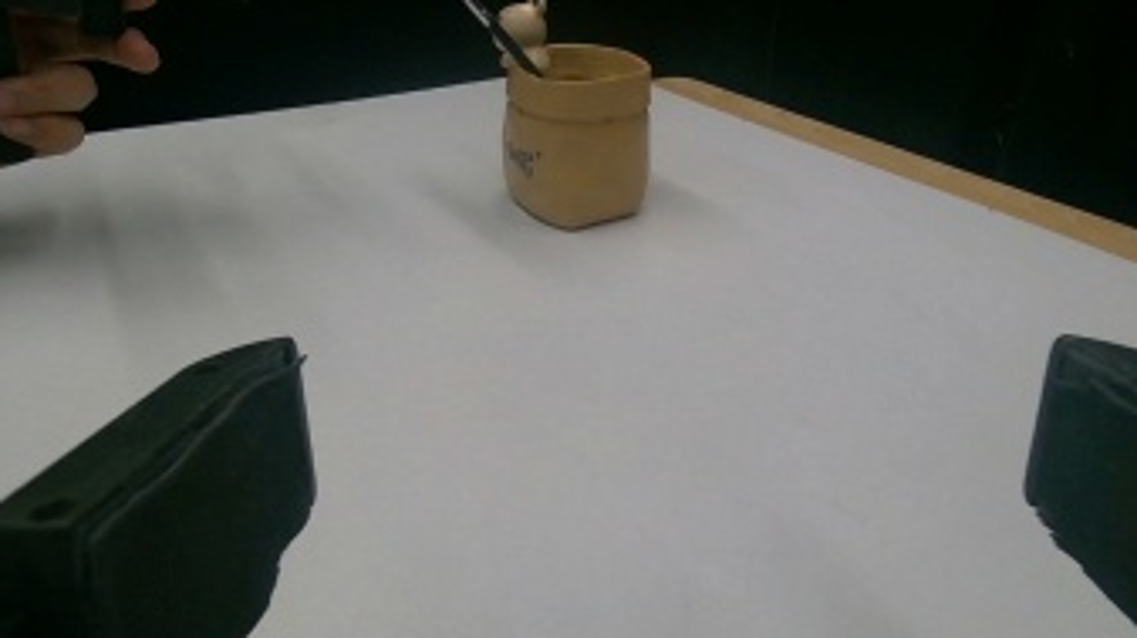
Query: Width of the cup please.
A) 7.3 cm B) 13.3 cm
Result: A) 7.3 cm
